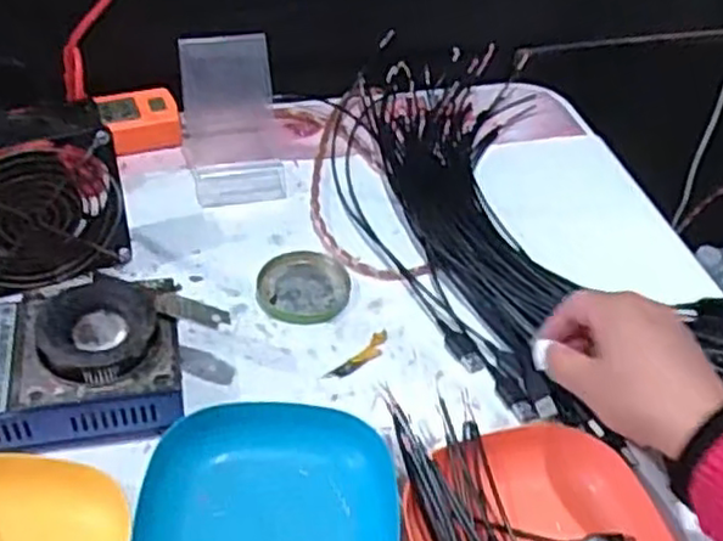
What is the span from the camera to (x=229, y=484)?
0.466 m

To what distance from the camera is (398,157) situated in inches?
28.20

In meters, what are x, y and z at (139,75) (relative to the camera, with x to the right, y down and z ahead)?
(-0.196, -0.172, 0.729)

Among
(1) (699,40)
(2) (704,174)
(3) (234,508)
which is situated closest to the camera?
(3) (234,508)

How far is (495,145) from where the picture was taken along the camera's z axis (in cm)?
74.6

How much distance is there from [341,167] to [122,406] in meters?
0.308

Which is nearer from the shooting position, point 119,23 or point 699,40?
point 119,23

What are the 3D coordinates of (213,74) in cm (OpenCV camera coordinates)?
(-12.2, -16.1, 68.0)

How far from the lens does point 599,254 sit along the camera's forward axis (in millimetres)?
649

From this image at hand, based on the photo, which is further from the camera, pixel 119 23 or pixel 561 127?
pixel 561 127

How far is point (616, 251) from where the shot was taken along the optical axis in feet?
2.150

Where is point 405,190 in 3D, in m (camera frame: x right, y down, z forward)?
(0.037, -0.067, 0.684)

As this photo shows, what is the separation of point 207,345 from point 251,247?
99 mm

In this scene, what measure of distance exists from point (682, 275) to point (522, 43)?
0.299m

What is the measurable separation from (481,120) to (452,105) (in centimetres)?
3.1

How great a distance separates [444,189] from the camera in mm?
683

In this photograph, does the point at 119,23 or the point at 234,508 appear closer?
the point at 234,508

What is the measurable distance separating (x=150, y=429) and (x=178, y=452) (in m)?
0.033

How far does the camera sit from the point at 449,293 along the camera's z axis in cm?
60.3

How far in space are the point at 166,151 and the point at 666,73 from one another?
531 millimetres

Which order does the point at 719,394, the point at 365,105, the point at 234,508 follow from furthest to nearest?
the point at 365,105, the point at 234,508, the point at 719,394

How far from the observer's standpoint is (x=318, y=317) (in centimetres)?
58.7

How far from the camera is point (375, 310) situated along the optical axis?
0.592 metres
